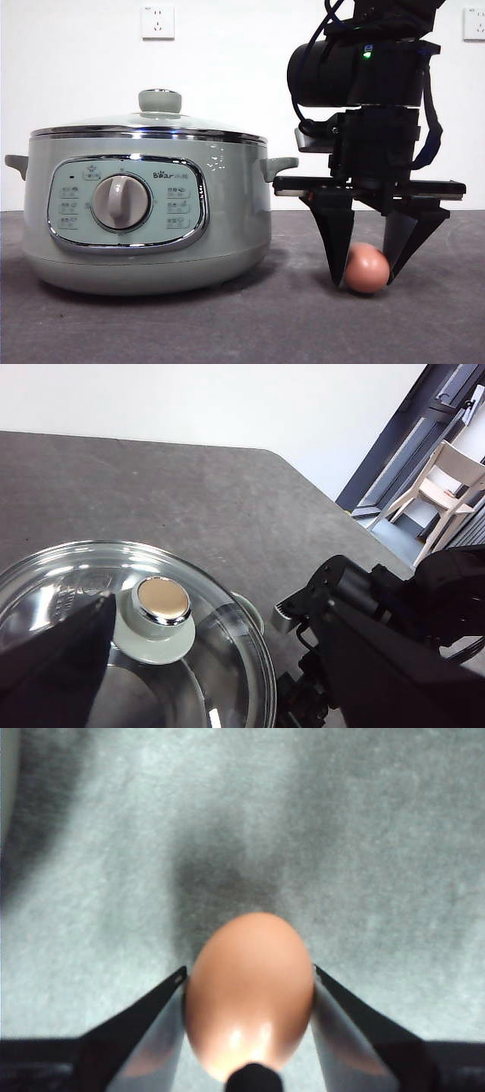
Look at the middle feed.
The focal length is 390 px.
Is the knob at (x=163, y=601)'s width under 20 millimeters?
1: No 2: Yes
1: No

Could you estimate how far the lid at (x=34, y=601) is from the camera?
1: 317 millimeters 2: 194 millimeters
1: 317 millimeters

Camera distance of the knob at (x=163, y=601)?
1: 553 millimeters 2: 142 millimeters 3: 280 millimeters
3: 280 millimeters

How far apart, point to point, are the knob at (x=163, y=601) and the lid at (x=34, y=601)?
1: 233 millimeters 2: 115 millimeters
2: 115 millimeters

